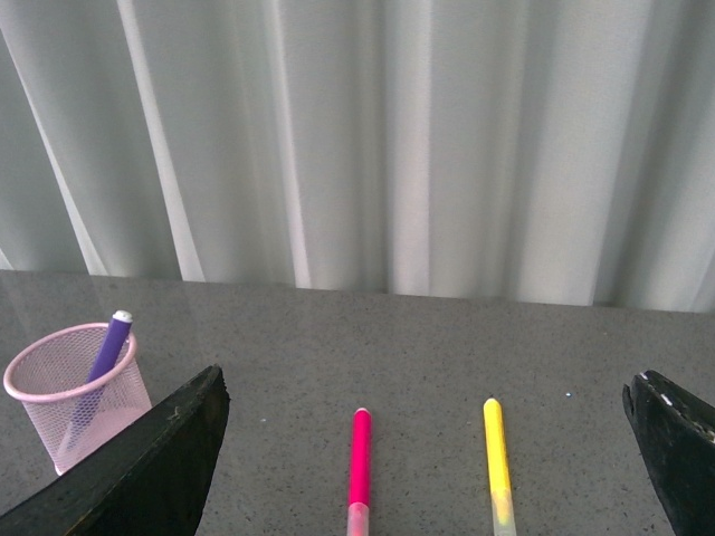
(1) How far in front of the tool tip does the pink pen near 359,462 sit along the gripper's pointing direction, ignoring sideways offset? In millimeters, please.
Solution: About 190 mm along the axis.
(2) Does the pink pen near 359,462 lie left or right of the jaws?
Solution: Left for the pink pen near 359,462.
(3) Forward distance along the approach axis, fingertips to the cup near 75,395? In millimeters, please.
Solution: Close to 184 mm.
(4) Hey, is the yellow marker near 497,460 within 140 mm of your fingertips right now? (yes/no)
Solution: No.
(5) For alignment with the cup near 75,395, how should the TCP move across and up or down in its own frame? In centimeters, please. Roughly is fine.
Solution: To center the cup near 75,395 on the tool axis, the gripper moves 23 cm to the left and 18 cm down.
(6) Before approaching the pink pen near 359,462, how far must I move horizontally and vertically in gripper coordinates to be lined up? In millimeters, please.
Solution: To line the gripper up with the pink pen near 359,462 in its own frame, it should move 27 mm to the left and 255 mm down.
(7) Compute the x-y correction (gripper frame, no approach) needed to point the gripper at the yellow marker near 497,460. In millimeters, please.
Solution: It's 83 mm to the right and 249 mm down.
